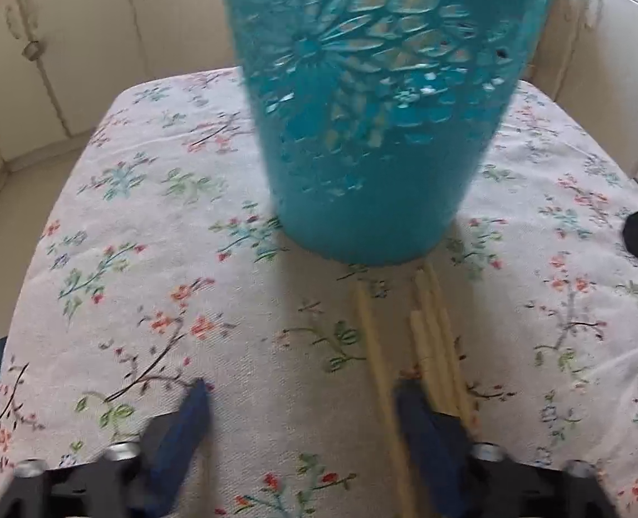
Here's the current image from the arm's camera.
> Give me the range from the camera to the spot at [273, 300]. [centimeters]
14.3 centimeters
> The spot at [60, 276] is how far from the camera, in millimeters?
145 millimeters
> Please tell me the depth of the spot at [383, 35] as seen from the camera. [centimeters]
7.1 centimeters
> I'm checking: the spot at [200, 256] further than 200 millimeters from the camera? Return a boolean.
false
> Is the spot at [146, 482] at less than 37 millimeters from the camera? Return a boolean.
false
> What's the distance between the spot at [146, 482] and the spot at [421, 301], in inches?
4.9 inches
